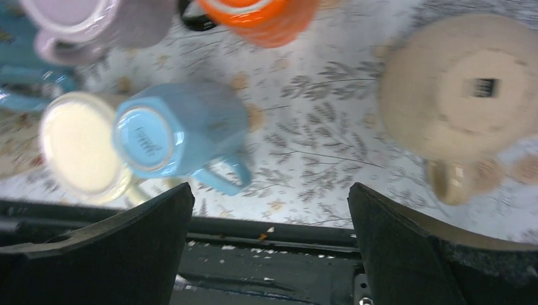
Operator: To push the lilac mug at column 92, row 25 closer to the light blue mug at column 182, row 123, which way in the camera image should the gripper shove it, right or left?
Robot: right
Operator: To touch the orange mug at column 268, row 21 and then the light blue mug at column 182, row 123, should the gripper travel to the right or left?
Robot: left
Operator: In a left-to-right mirrored copy of this picture, which half holds the lilac mug at column 92, row 25: right or left?
Robot: right
